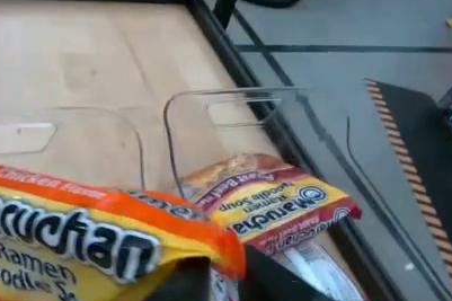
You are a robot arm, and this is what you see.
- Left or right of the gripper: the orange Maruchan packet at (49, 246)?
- Left
